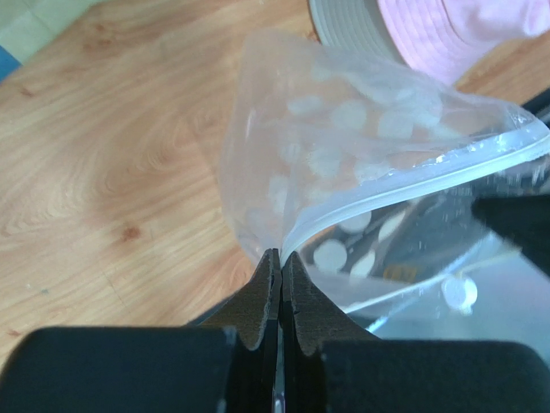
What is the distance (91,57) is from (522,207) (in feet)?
1.129

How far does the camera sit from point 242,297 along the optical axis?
0.310ft

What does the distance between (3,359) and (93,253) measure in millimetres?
121

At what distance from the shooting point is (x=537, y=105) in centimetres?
55.5

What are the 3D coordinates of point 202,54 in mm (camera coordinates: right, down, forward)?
(-67, -140, 344)

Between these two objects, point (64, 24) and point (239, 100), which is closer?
point (64, 24)

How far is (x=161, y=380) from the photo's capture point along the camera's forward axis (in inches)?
1.21

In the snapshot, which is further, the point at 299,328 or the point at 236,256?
the point at 236,256

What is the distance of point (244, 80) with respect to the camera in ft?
1.165

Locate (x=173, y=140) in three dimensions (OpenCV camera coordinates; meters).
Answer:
(-0.095, -0.062, 0.351)

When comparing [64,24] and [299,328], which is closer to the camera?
[299,328]

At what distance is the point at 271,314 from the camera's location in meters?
0.085

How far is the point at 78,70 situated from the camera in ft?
1.013

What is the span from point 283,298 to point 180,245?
0.296m

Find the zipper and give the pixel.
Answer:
[428,175]

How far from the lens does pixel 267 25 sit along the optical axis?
362 mm

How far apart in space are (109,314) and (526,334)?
2.305ft

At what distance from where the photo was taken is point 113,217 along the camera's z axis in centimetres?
34.5
